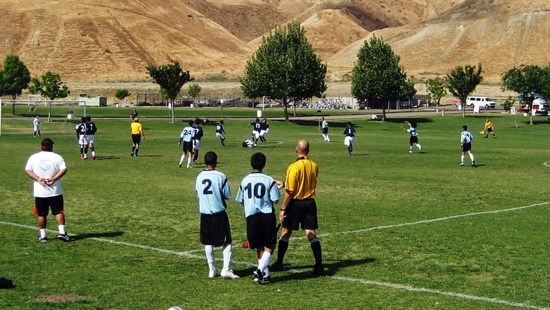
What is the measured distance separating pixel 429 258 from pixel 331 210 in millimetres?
6405

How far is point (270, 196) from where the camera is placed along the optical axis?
42.2ft

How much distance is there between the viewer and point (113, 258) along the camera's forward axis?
574 inches

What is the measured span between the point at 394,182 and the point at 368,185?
157 centimetres

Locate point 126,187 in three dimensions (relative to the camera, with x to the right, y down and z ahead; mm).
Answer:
(-4837, 1042, 25986)

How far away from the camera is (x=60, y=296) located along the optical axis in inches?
459

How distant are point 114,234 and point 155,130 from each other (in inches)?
1890

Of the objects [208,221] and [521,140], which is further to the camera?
[521,140]

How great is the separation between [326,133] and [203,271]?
39.9 m

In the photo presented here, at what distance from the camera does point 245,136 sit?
59150mm

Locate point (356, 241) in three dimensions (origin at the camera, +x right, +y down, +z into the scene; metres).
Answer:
(1.70, 1.81, 16.78)

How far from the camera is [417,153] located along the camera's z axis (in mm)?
44486

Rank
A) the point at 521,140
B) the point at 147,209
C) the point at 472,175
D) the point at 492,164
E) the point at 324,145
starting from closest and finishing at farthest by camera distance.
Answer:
the point at 147,209 < the point at 472,175 < the point at 492,164 < the point at 324,145 < the point at 521,140

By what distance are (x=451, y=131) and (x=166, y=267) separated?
64.9 meters

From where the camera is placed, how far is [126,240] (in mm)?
16413

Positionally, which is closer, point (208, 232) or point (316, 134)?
point (208, 232)

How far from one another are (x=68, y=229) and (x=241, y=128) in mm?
51907

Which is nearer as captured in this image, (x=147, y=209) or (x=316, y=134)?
(x=147, y=209)

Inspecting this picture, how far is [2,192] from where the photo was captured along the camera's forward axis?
77.9 ft

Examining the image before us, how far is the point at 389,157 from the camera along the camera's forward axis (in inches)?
1612

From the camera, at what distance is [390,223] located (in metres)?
19.1

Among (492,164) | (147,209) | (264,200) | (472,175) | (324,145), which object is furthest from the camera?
(324,145)

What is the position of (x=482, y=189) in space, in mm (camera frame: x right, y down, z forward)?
(6925, 1141, 26673)
